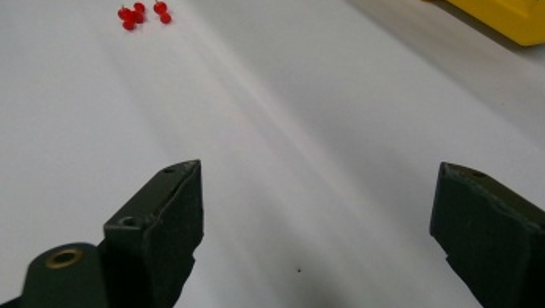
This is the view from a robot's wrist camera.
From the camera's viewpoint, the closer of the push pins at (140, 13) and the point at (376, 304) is the point at (376, 304).
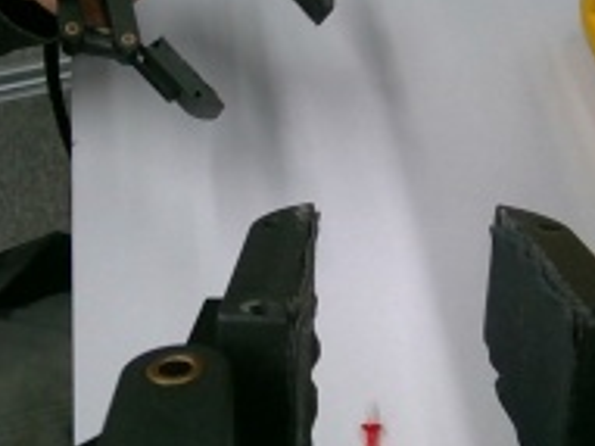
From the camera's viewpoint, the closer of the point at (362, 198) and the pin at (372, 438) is the pin at (372, 438).
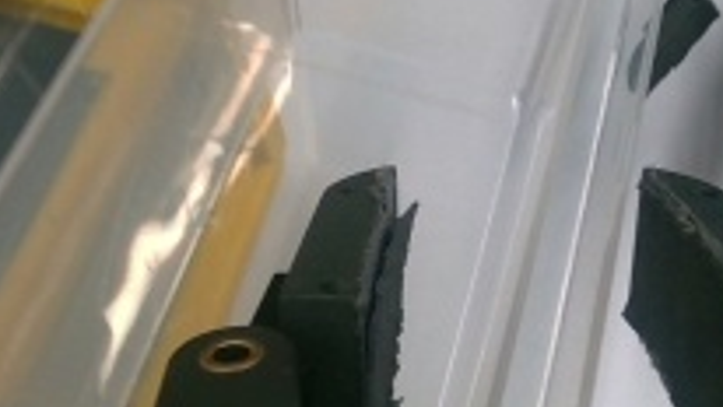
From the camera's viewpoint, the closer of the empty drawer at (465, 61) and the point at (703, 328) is the point at (703, 328).
